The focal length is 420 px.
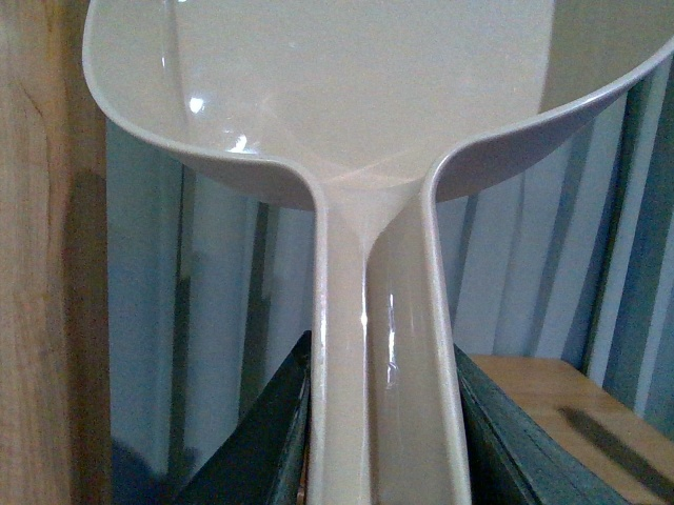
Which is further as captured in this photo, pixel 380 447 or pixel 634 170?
pixel 634 170

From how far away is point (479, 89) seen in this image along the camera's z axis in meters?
0.180

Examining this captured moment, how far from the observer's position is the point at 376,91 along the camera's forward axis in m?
0.187

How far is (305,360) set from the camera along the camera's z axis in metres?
0.085

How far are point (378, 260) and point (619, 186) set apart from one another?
2.755ft

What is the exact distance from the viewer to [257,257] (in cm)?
72.4

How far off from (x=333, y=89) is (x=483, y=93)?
66 millimetres

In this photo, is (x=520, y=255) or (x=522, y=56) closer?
(x=522, y=56)

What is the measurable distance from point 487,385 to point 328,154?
0.424 ft

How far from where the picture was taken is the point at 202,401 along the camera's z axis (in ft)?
2.436

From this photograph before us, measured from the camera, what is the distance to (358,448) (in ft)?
0.279

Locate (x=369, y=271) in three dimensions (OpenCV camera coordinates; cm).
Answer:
(0.8, 0.3, 10.5)

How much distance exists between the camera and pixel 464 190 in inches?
4.66

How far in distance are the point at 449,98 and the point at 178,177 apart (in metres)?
0.572

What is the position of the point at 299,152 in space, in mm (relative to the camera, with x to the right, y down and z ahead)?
(-16, -47, 184)

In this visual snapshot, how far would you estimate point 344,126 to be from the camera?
0.185 metres

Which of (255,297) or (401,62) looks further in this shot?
(255,297)

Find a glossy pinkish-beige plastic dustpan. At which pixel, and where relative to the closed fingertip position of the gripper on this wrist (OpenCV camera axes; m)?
[315,85], offset (-0.019, -0.101, 0.090)
